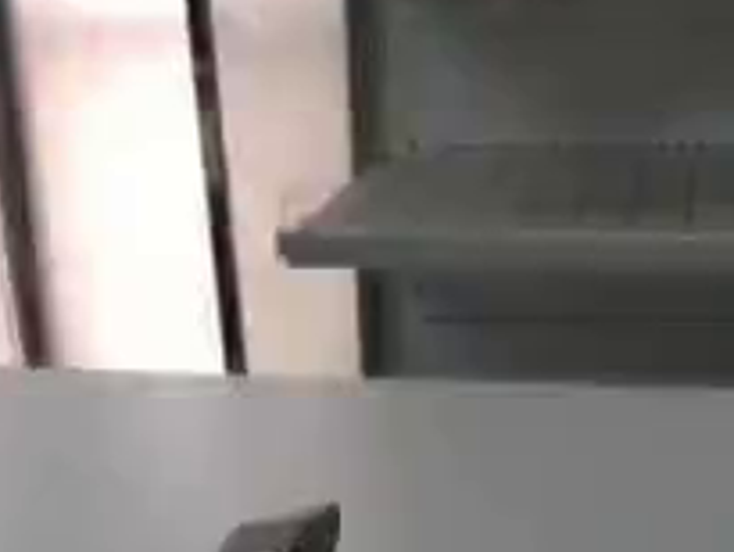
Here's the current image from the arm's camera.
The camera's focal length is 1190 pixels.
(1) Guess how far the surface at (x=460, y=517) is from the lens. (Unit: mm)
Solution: 514
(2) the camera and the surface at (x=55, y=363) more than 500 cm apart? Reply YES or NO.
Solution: NO
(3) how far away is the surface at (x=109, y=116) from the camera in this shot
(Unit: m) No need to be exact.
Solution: 1.99
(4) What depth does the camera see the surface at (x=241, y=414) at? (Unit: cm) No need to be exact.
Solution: 65
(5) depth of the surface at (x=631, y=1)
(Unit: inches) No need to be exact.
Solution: 57
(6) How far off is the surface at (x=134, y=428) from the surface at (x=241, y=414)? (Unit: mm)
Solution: 55
